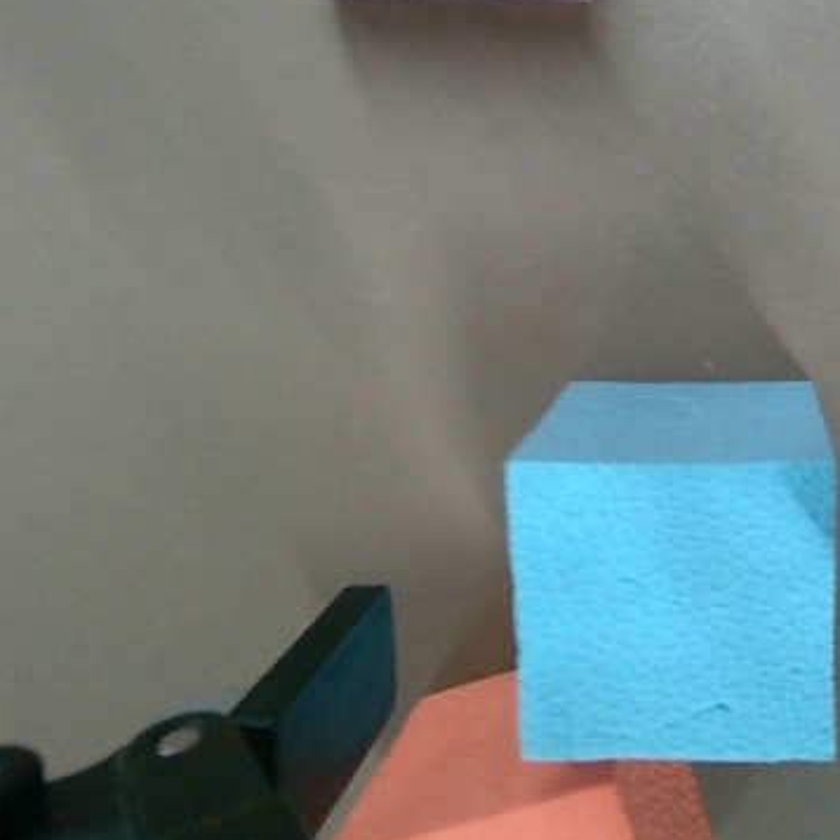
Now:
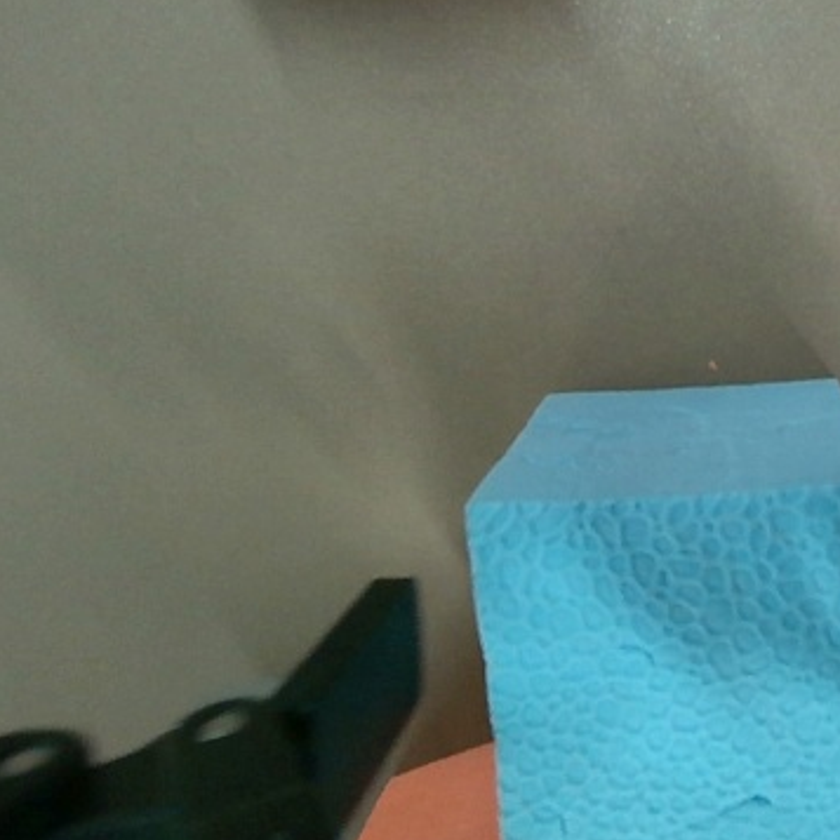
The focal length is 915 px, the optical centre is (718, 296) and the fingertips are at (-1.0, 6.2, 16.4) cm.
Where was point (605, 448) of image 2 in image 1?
[617, 426]
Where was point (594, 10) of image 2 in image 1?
[625, 67]
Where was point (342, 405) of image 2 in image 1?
[401, 380]
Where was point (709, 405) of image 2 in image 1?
[703, 397]
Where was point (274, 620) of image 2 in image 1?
[335, 558]
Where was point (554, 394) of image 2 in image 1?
[576, 381]
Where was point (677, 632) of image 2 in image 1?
[665, 570]
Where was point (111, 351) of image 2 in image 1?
[214, 326]
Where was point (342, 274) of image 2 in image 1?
[406, 273]
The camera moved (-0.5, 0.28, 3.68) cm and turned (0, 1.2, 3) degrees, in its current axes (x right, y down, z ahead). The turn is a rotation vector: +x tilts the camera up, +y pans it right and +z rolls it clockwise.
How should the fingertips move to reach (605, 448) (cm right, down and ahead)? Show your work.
Same point in image 1: (617, 426)
Lens distortion: small
Corrected for the turn = (617, 426) rotated by (0, -1.2, -3) degrees = (605, 432)
Shift in y = 432 − 448 = -16 px
Pixels from centre = 432 − 296 = 136 px
Depth = (focal length × move down − pixels from centre × move ahead) / shift = (915 × 0.28 − 136 × 3.68) / (-16) = (256.2 − 500.48) / (-16) = -244.28 / (-16) = 15.3 cm
Right of the camera = (x − centre x) × depth / focal length = (605 − 718) × 15.3 / 915 = -1.9 cm
Down from the camera = (y − centre y) × depth / focal length = (448 − 296) × 15.3 / 915 = 2.5 cm
Offset = (right, down, depth) − fingertips = (-1.9, 2.5, 15.3) − (-1.0, 6.2, 16.4) = (-0.9, -3.7, -1.1) cm
If I closed now, would that point be between the fingertips? no
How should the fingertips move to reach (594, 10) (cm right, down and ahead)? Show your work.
Same point in image 1: (625, 67)
Lens distortion: small
Corrected for the turn = (625, 67) rotated by (0, -1.2, -3) degrees = (594, 72)
Shift in y = 72 − 10 = 62 px
Pixels from centre = 72 − 296 = -224 px
Depth = (focal length × move down − pixels from centre × move ahead) / shift = (915 × 0.28 − (-224) × 3.68) / 62 = (256.2 − (-824.32)) / 62 = 1080.52 / 62 = 17.4 cm
Right of the camera = (x − centre x) × depth / focal length = (594 − 718) × 17.4 / 915 = -2.4 cm
Down from the camera = (y − centre y) × depth / focal length = (10 − 296) × 17.4 / 915 = -5.4 cm
Offset = (right, down, depth) − fingertips = (-2.4, -5.4, 17.4) − (-1.0, 6.2, 16.4) = (-1.4, -11.6, 1.0) cm
If I closed now, would that point be between the fingertips? no
